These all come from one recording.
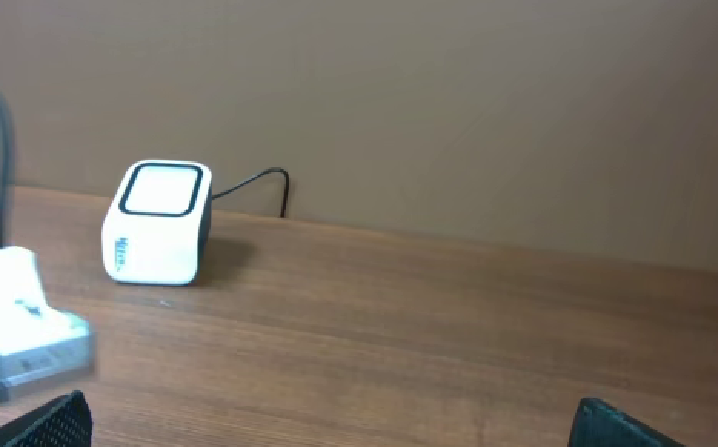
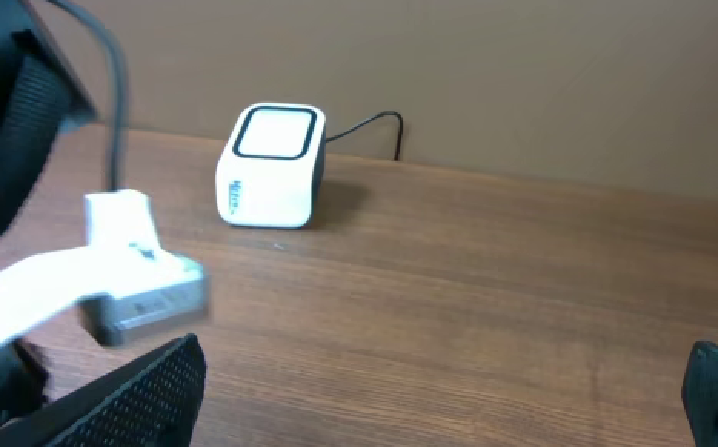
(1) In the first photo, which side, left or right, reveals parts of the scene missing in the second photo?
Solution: right
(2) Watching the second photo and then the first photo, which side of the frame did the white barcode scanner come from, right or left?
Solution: right
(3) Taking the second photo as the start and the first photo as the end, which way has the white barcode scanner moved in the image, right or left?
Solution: left
